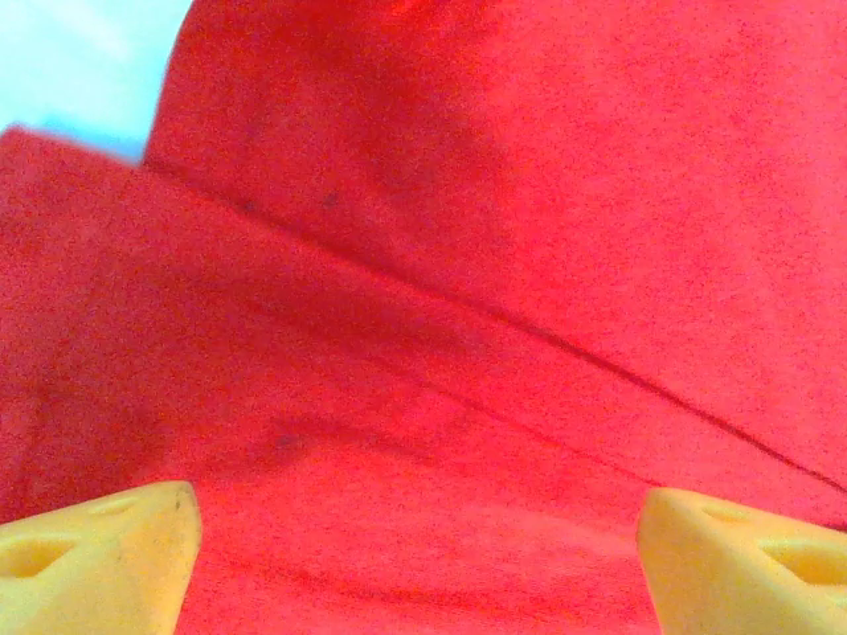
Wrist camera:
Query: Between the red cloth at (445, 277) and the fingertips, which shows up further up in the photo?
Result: the red cloth at (445, 277)
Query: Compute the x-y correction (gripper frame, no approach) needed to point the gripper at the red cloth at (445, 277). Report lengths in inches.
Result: 0.3 to the right, 0.9 up
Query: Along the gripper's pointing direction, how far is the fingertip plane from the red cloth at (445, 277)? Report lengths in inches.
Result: 2.3
